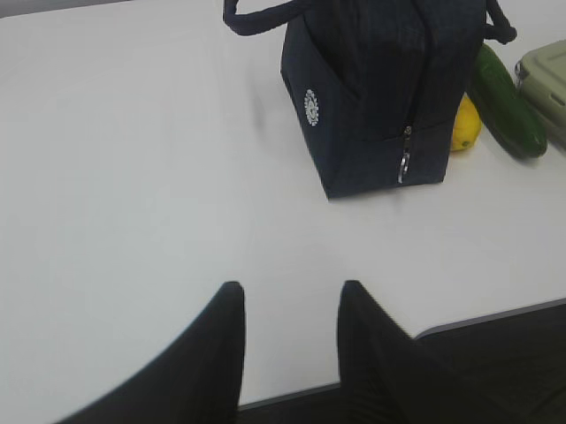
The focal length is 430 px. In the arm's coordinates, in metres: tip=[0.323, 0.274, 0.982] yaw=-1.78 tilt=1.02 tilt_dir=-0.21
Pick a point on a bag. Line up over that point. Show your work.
Bag: at (371, 106)
Where the gripper would land: below the picture
Error right in the picture ≈ 0.067 m
Error up in the picture ≈ 0.225 m
Picture right, in the arm's axes = (cos(yaw), sin(yaw)) = (cos(-1.78), sin(-1.78)) = (-0.208, -0.978)
Picture up, in the arm's axes = (-sin(yaw), cos(yaw)) = (0.978, -0.208)
Move = error right * picture right + error up * picture up = 0.067 * (-0.208, -0.978) + 0.225 * (0.978, -0.208) = (0.206, -0.112) m
Goal = tip + move = (0.323, 0.274) + (0.206, -0.112) = (0.529, 0.162) m
Distance to move = sqrt(0.206^2 + (-0.112)^2) = 0.234 m
Lined up to begin with (within 0.02 m)? 0.234 >= 0.02, so no
